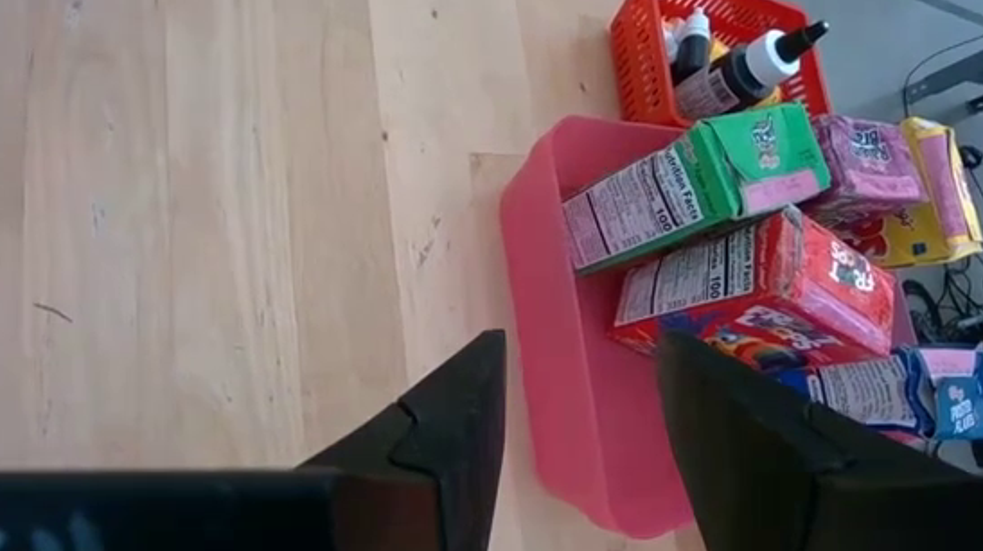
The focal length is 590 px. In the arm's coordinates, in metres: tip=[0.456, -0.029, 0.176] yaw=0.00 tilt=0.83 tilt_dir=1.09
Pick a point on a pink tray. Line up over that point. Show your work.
Pink tray: at (556, 340)
Where the gripper would land: (369, 416)
Gap right in the picture ≈ 0.069 m
Gap up in the picture ≈ 0.032 m
Picture right, in the arm's axes = (cos(yaw), sin(yaw)) = (cos(0.00), sin(0.00)) = (1.000, 0.000)
Picture up, in the arm's axes = (-sin(yaw), cos(yaw)) = (0.000, 1.000)
Move = gap right × picture right + gap up × picture up = 0.069 × (1.000, 0.000) + 0.032 × (0.000, 1.000) = (0.069, 0.032) m
Goal = tip + move = (0.456, -0.029) + (0.069, 0.032) = (0.525, 0.003) m
Distance to move = √(0.069² + 0.032²) = 0.076 m
Lined up already (within 0.02 m)? 0.076 ≥ 0.02, so no
